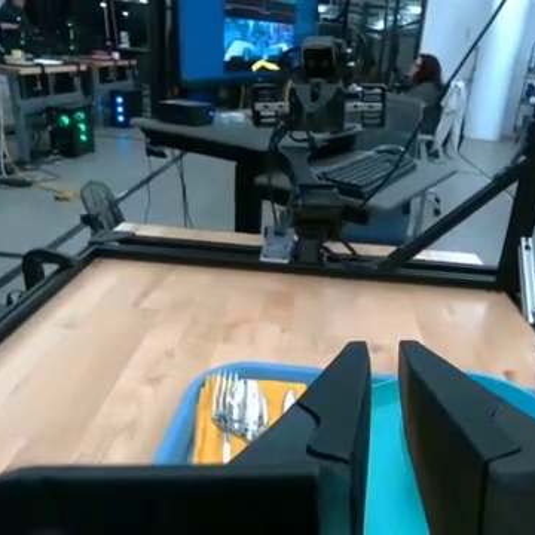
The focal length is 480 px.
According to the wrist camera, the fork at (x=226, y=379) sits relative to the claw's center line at 22.4cm down.
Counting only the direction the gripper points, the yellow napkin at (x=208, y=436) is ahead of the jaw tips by 27.2cm.
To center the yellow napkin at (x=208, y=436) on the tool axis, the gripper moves 12.8cm to the left and 24.2cm down.
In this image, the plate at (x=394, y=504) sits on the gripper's right.
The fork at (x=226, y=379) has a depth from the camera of 50.7cm.
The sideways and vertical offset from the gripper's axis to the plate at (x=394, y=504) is 4.1cm to the right and 26.9cm down.
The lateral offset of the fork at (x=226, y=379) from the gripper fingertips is 12.5cm to the left.
